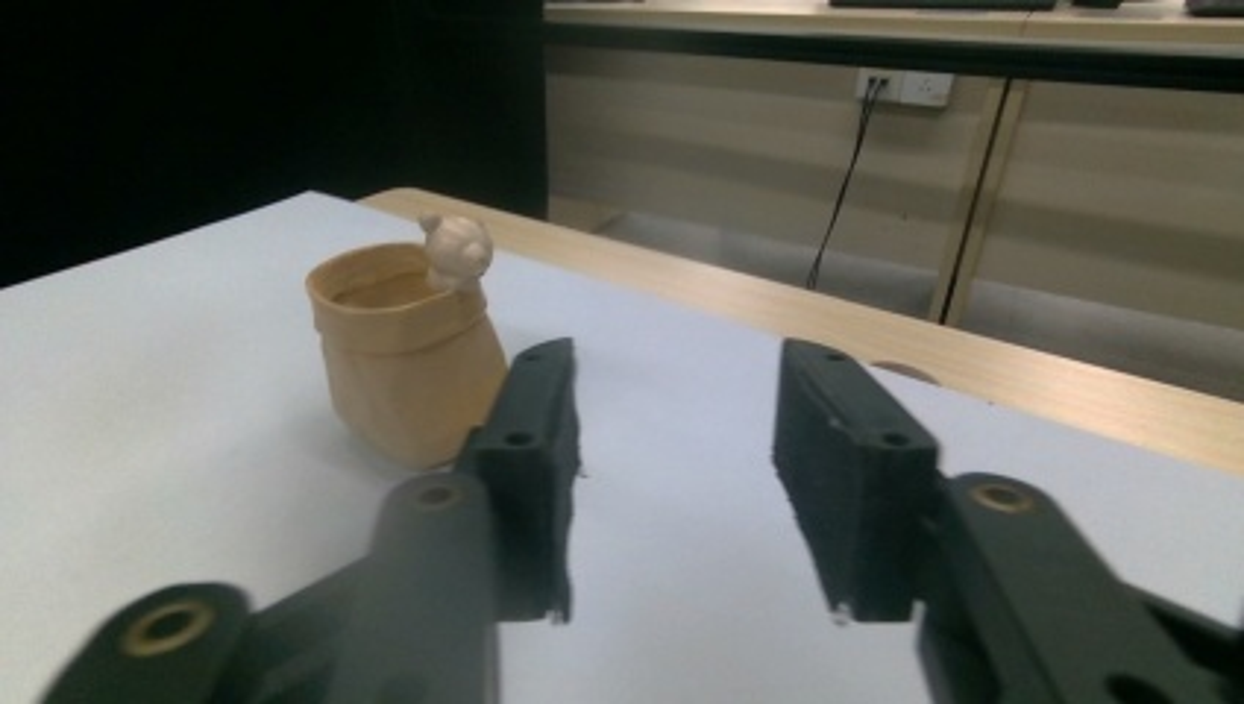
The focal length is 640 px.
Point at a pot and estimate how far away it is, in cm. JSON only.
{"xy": [403, 359], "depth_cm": 25.3}
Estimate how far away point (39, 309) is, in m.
0.425
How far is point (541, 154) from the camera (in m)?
1.419
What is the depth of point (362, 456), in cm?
28.9
